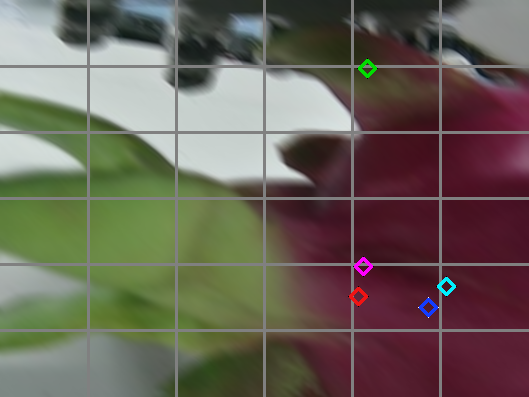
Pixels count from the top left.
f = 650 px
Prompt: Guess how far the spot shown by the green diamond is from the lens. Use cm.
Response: 10.7 cm.

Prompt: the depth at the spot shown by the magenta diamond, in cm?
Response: 10.8 cm.

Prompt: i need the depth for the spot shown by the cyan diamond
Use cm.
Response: 10.4 cm.

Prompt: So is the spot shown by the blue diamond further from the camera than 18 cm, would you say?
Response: No.

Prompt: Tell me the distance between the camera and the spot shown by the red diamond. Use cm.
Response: 10.9 cm.

